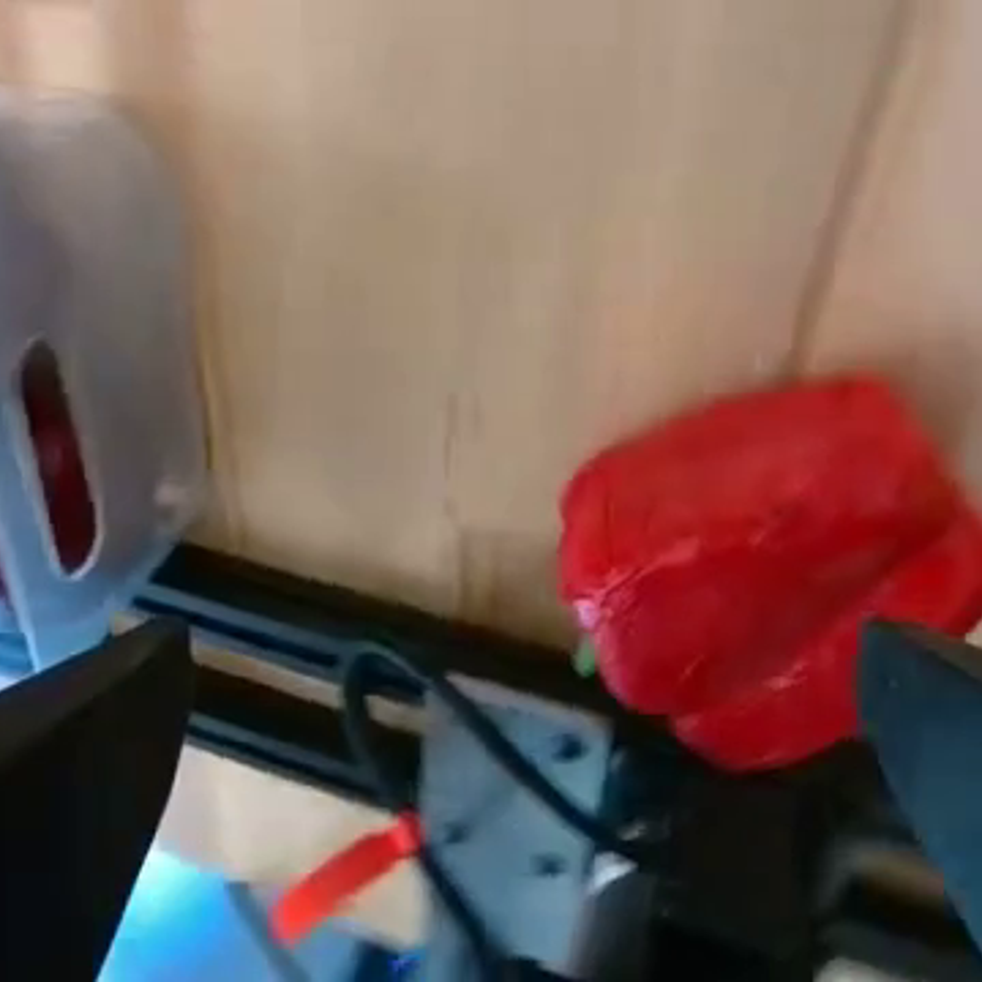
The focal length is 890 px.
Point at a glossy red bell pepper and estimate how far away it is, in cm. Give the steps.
Pixel: (770, 560)
Edges: (596, 659), (957, 478)
Span in the image = sqrt((957 - 596)^2 + (659 - 478)^2) = 404 px
True span ≈ 7.3 cm
Depth = focal length * true span / span in the image = 890 * 7.3 / 404 = 16.1 cm
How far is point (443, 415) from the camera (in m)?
0.225
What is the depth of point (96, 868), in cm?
8.4
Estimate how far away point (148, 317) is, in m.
0.225
